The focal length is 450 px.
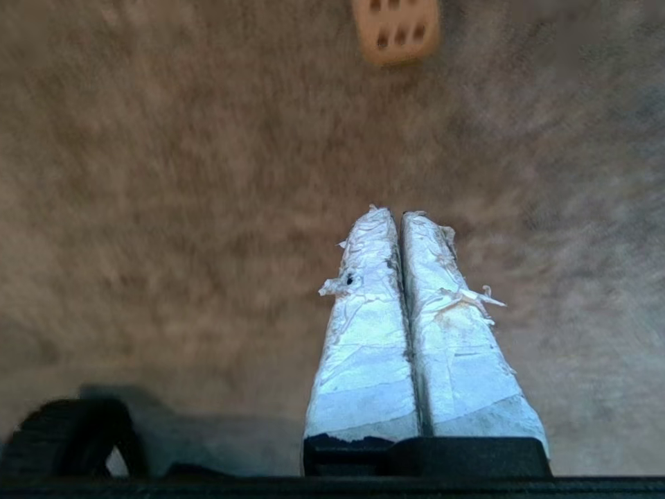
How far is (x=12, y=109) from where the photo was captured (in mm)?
374

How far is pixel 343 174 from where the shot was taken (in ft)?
1.21

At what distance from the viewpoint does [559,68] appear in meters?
0.32

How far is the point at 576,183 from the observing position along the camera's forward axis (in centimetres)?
35.3

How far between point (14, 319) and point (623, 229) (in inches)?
22.78

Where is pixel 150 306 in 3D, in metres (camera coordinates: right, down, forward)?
(-0.175, 0.056, 0.441)

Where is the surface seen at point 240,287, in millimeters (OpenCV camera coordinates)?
(-86, 36, 423)

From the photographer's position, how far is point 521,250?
1.251ft

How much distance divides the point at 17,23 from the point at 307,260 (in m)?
0.28

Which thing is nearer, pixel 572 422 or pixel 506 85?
pixel 506 85

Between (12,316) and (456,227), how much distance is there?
1.446 feet

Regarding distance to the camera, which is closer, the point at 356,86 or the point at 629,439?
the point at 356,86

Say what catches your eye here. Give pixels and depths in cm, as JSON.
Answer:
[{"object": "beige die", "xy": [396, 27], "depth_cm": 27.7}]

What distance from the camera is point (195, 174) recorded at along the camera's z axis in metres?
0.38

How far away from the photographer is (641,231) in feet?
1.19

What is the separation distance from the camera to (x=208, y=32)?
336 millimetres

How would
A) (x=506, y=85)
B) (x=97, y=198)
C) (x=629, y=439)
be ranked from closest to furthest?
(x=506, y=85)
(x=97, y=198)
(x=629, y=439)

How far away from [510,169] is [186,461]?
1.611 ft
